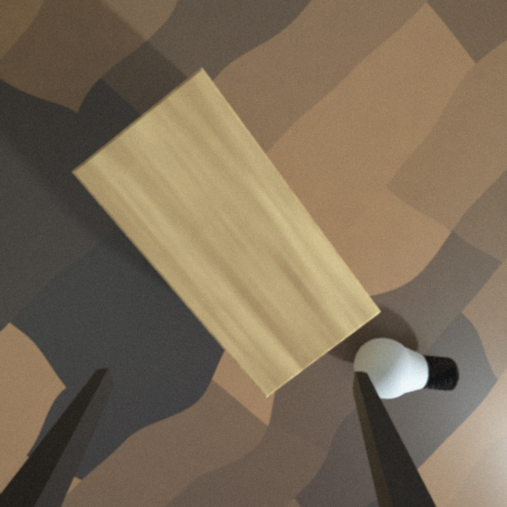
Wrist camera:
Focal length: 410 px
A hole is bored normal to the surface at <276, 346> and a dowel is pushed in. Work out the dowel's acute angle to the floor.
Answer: 90°
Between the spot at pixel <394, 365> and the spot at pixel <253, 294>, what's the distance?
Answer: 83 millimetres
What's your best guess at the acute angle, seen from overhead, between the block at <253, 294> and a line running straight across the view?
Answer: 53°
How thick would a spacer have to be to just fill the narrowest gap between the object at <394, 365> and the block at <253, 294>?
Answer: 29 millimetres
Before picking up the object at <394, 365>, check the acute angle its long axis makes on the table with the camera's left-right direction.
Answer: 8°
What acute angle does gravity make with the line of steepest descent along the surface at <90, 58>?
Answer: 90°
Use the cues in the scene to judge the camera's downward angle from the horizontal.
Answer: 78°
